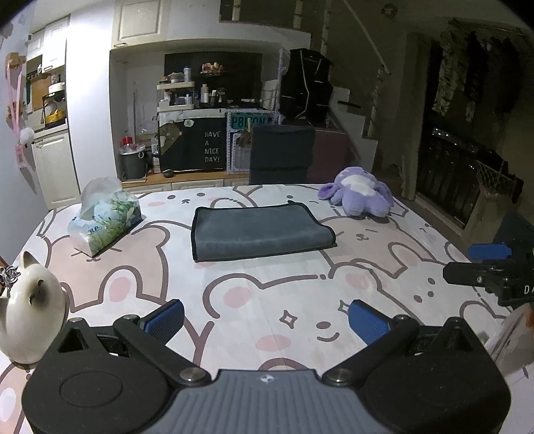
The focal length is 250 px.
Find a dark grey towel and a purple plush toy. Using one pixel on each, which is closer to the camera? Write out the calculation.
Dark grey towel: pixel (257, 231), depth ~ 54.2 cm
Purple plush toy: pixel (359, 192), depth ~ 65.5 cm
Comparison: 54.2 < 65.5
Answer: dark grey towel
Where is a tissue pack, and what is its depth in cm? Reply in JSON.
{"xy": [105, 220], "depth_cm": 44.9}
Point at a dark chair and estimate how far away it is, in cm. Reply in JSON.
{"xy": [282, 154], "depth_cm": 135.2}
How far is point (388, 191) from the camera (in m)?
0.74
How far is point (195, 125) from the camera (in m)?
1.94
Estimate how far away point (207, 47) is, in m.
1.73
